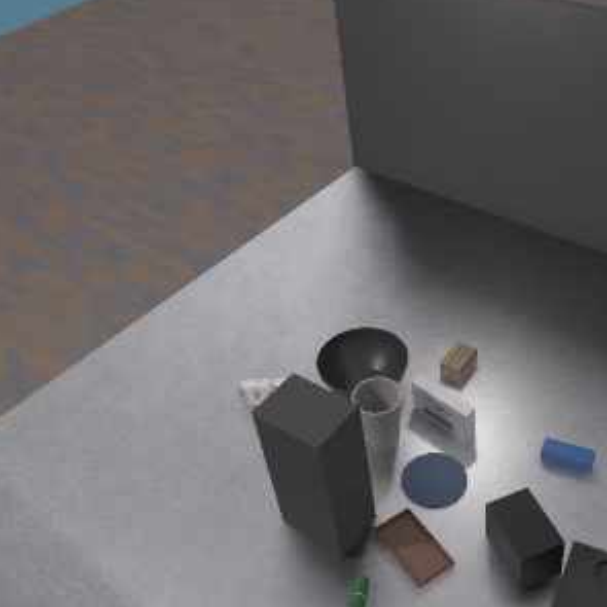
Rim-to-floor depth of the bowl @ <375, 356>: 5.6 cm
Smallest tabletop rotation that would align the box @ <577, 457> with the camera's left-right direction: 29°
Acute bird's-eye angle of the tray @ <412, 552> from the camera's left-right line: 60°
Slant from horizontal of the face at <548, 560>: 89°
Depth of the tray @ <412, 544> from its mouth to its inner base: 0.8 cm
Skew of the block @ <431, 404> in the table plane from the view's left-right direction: 49°
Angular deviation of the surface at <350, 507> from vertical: 0°
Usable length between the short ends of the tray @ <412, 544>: 9.7 cm
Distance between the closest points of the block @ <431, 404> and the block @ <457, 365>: 5.9 cm
